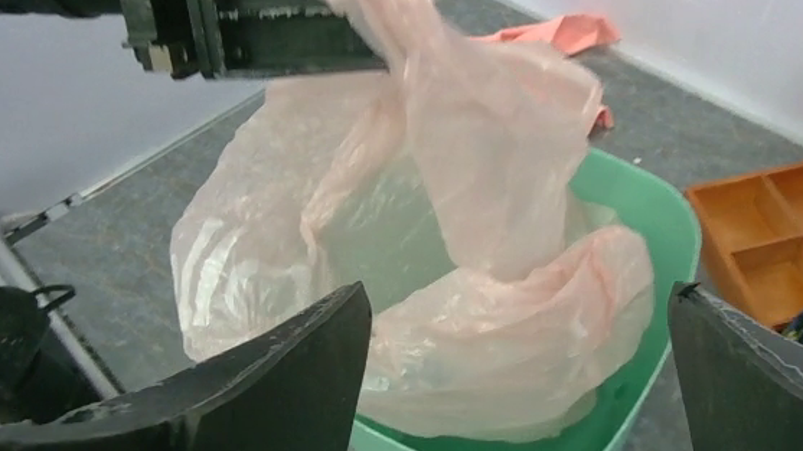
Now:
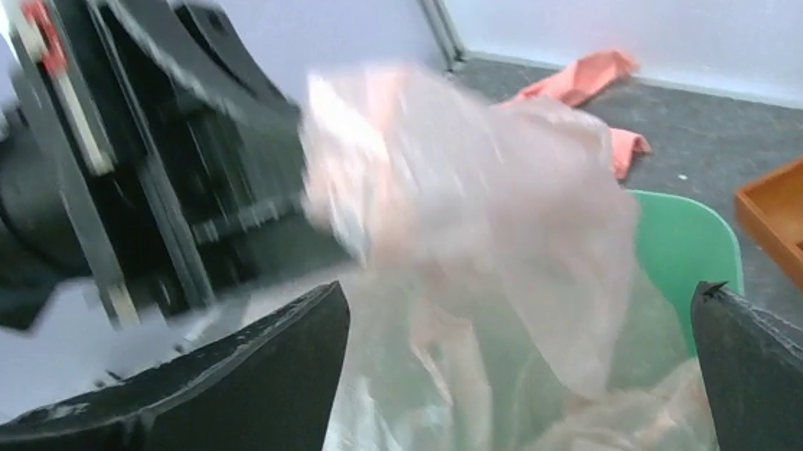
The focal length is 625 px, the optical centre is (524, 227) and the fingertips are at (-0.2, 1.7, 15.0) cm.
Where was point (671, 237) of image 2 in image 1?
[635, 218]
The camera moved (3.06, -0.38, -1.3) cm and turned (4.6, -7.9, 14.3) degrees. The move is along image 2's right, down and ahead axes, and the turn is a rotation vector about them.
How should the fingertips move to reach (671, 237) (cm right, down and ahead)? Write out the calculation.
Match in image 1: (635, 218)
Lens distortion: small
Without the rotation = (635, 218) rotated by (-4.6, 7.9, -14.3) degrees = (726, 229)
Parallax in x = 726 - 671 = 55 px
Pixels from centre = 726 - 524 = 202 px
Depth = (focal length * move right - pixels from centre * move ahead) / parallax = (625 * 3.06 - 202 * (-1.3)) / 55 = (1912.5 - (-262.6)) / 55 = 2175.1 / 55 = 39.5 cm
Right of the camera = (x - centre x) * depth / focal length = (671 - 524) * 39.5 / 625 = 9.3 cm
Down from the camera = (y - centre y) * depth / focal length = (237 - 227) * 39.5 / 625 = 0.6 cm
From the fingertips = (right, down, depth) - fingertips = (9.3, 0.6, 39.5) - (-0.2, 1.7, 15.0) = (9.5, -1.1, 24.5) cm
Would closing now pinch that exact spot? no
